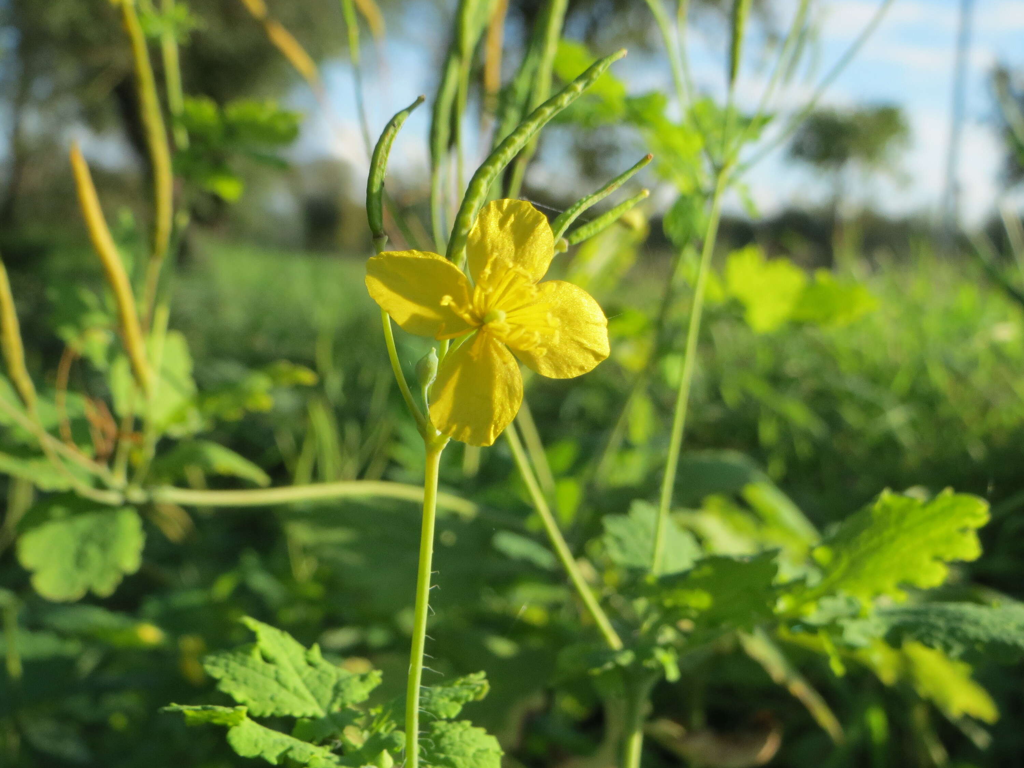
(1) Which sits further from the lens, the yellow petal at <476, 391> or the green plant stem at <688, 374>?
Solution: green plant stem
(2) When you look at this photo, can you tell me which of the two, the spot at <77, 536> or the spot at <501, 337>, is positioned farther away from the camera that took it?
Solution: spot at <77, 536>
(3) How far is the yellow flower at <492, 318> from where the picture was taken? Give it in cm. A rough figure will do. Just the number.
Solution: 10
(4) I want to know how far the spot at <404, 278> is from the camera. Give it in cm. A rough figure will do. Just the number.
Solution: 10
(5) Please determine how far apart the green seed pod at <513, 150> and the green plant stem at <688, 374> are. Give it in cm. A rough figure will do. Just the number.
Solution: 5
